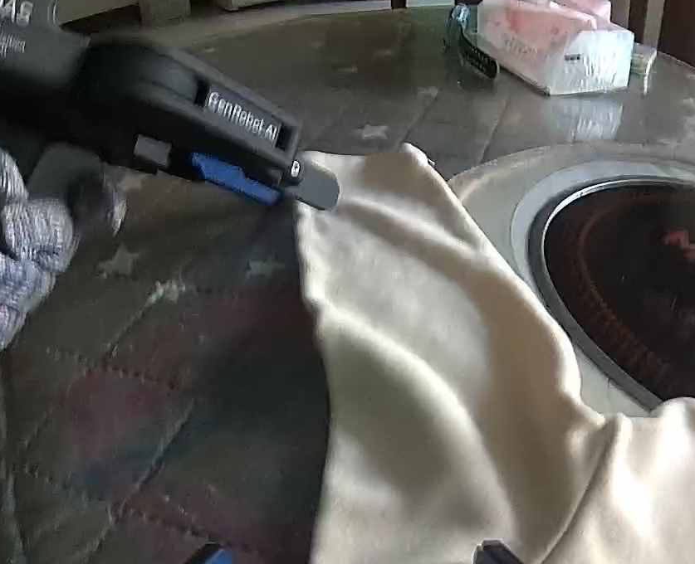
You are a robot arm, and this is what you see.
Prompt: closest to cam between the spot at pixel (659, 86) and the spot at pixel (312, 487)?
Response: the spot at pixel (312, 487)

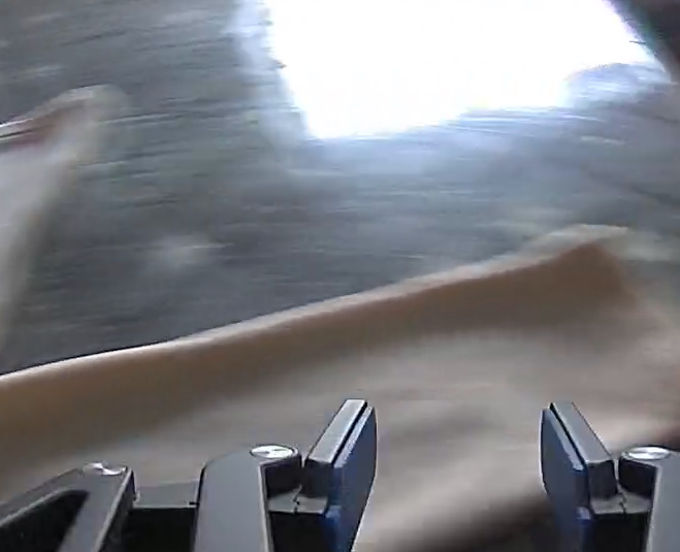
Prompt: closest to cam between the spot at pixel (618, 58) and the spot at pixel (415, 300)?
Response: the spot at pixel (415, 300)

